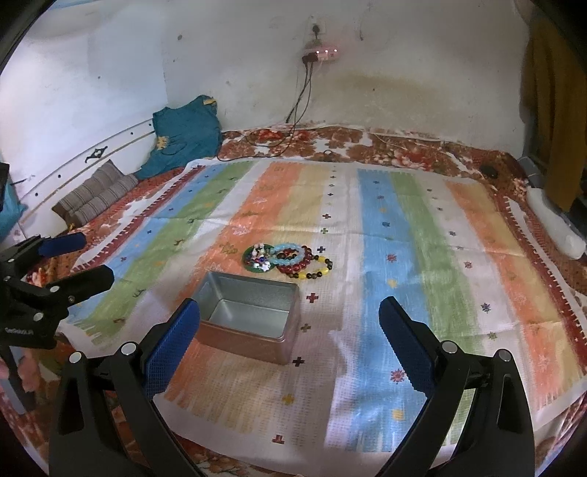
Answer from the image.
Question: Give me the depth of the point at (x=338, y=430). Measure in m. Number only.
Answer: 0.183

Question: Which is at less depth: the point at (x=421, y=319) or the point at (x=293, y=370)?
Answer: point at (x=293, y=370)

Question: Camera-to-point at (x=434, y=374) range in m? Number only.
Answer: 0.057

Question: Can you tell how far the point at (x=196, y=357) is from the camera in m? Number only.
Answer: 0.271

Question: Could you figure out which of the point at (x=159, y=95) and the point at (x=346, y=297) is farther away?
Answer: point at (x=159, y=95)

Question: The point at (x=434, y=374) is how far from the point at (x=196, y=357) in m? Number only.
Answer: 0.310

